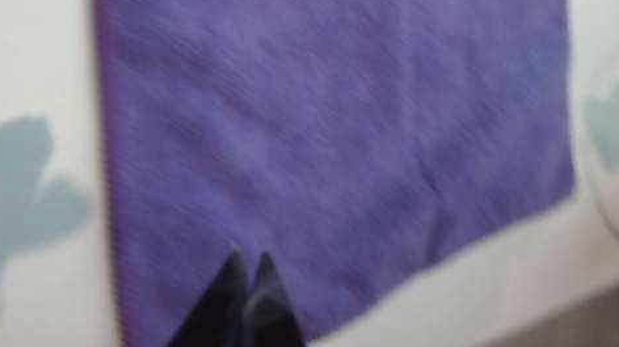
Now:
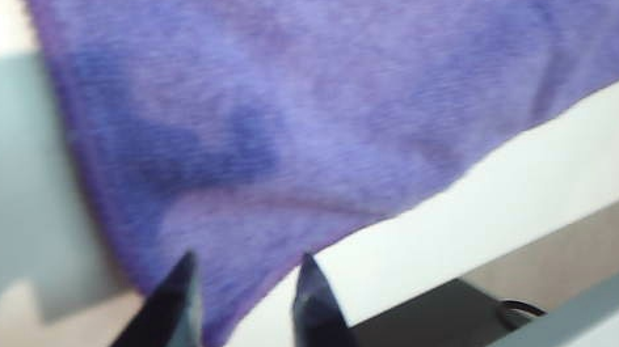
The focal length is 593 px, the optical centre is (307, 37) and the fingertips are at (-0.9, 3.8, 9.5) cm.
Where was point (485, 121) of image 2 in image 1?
[391, 262]
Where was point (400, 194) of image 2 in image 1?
[331, 318]
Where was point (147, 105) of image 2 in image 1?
[167, 242]
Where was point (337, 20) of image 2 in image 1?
[293, 186]
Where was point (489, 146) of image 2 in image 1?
[394, 281]
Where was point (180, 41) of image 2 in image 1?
[194, 200]
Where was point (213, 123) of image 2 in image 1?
[207, 258]
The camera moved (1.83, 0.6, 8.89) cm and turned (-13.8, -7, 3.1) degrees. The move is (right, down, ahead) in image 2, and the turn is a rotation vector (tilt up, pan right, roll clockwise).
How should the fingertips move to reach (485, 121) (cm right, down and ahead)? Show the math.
Match in image 1: (391, 262)
Lens distortion: small
Without the rotation = (391, 262) rotated by (13.8, 7, -3.1) degrees = (468, 107)
Disparity in x = 468 - 485 = -17 px
Pixels from centre = 468 - 307 = 161 px
Depth = (focal length * move right - pixels from centre * move ahead) / disparity = (593 * 1.83 - 161 * 8.89) / (-17) = (1085.19 - 1431.29) / (-17) = -346.1 / (-17) = 20.4 cm
Right of the camera = (x - centre x) * depth / focal length = (485 - 307) * 20.4 / 593 = 6.1 cm
Down from the camera = (y - centre y) * depth / focal length = (121 - 37) * 20.4 / 593 = 2.9 cm
From the fingertips = (right, down, depth) - fingertips = (6.1, 2.9, 20.4) - (-0.9, 3.8, 9.5) = (7.0, -0.9, 10.9) cm
Between the fingers? no
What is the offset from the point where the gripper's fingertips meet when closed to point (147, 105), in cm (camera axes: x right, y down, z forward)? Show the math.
Match in image 1: (167, 242)
Lens distortion: small
Without the rotation = (167, 242) rotated by (13.8, 7, -3.1) degrees = (254, 94)
Disparity in x = 254 - 147 = 107 px
Pixels from centre = 254 - 307 = -53 px
Depth = (focal length * move right - pixels from centre * move ahead) / disparity = (593 * 1.83 - (-53) * 8.89) / 107 = (1085.19 - (-471.17)) / 107 = 1556.36 / 107 = 14.5 cm
Right of the camera = (x - centre x) * depth / focal length = (147 - 307) * 14.5 / 593 = -3.9 cm
Down from the camera = (y - centre y) * depth / focal length = (105 - 37) * 14.5 / 593 = 1.7 cm
From the fingertips = (right, down, depth) - fingertips = (-3.9, 1.7, 14.5) - (-0.9, 3.8, 9.5) = (-3.0, -2.1, 5.0) cm
Between the fingers? no
